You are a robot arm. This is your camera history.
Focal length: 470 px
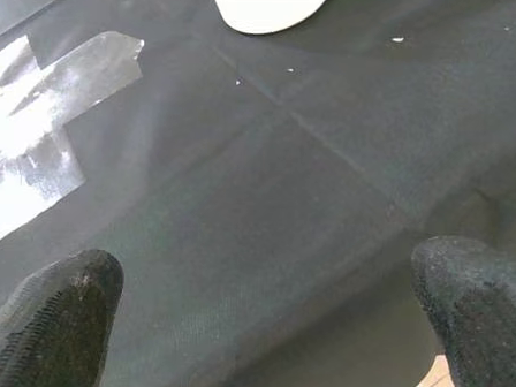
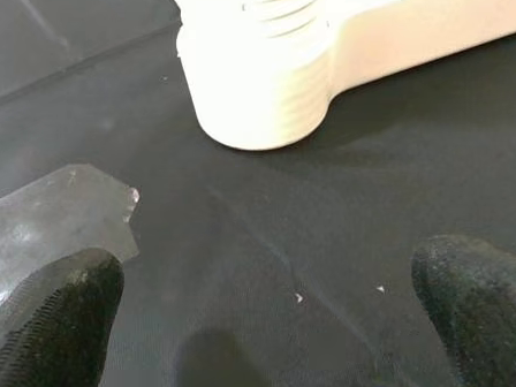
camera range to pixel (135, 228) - 16.9 centimeters
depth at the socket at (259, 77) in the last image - 15.4 centimeters
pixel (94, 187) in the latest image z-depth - 18.4 centimeters
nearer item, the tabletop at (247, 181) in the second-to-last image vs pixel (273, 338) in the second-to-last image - Pixel (273, 338) in the second-to-last image
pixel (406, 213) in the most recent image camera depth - 16.2 centimeters
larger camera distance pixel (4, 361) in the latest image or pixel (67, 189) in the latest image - Pixel (67, 189) in the latest image
